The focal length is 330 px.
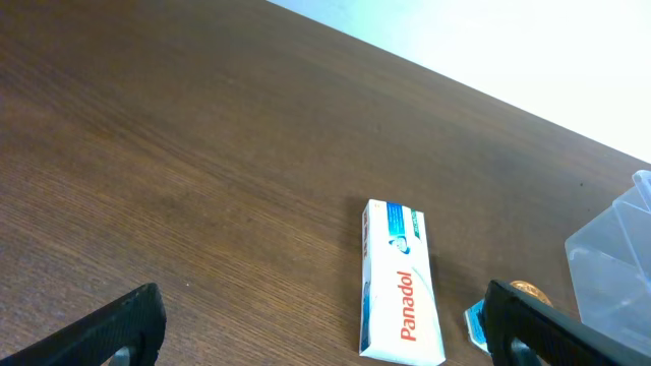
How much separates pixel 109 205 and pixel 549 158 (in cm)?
54.0

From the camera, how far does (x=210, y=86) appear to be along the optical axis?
0.368 meters

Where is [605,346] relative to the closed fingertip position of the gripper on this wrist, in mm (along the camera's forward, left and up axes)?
(-35, -52, 4)

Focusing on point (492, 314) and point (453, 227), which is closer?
point (492, 314)

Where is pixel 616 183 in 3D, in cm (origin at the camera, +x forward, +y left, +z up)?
(48.0, -42.5, 0.0)

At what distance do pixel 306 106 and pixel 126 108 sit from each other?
0.186 meters

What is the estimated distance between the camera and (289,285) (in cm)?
23.9

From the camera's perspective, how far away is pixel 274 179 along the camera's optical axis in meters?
0.303

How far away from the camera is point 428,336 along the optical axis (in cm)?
21.2

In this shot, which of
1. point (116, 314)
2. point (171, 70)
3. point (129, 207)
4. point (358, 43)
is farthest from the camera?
point (358, 43)

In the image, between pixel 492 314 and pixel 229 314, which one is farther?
pixel 229 314

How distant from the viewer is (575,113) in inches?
21.47

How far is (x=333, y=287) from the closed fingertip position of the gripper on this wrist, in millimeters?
159

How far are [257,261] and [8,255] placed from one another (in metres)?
0.152

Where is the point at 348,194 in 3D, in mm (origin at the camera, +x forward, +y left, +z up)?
(316, -19, -10)

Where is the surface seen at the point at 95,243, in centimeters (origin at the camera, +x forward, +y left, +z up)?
(22.1, 15.7, -4.0)

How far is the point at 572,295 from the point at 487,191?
0.422 ft

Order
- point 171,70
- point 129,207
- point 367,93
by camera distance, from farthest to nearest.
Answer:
1. point 367,93
2. point 171,70
3. point 129,207

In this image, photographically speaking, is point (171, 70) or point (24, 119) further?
point (171, 70)

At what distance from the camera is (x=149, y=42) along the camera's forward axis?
39.4 cm

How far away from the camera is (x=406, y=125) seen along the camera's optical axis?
0.427m

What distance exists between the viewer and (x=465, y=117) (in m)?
0.486

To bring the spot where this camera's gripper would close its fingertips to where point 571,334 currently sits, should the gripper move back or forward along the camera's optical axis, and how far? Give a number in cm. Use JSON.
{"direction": "back", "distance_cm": 3.1}

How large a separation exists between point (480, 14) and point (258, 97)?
0.367 m

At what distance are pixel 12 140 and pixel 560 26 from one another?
2.152ft

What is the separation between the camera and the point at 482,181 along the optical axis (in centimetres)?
39.1

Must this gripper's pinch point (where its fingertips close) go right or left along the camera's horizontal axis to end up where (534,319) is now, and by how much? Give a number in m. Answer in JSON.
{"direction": "right", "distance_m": 0.047}
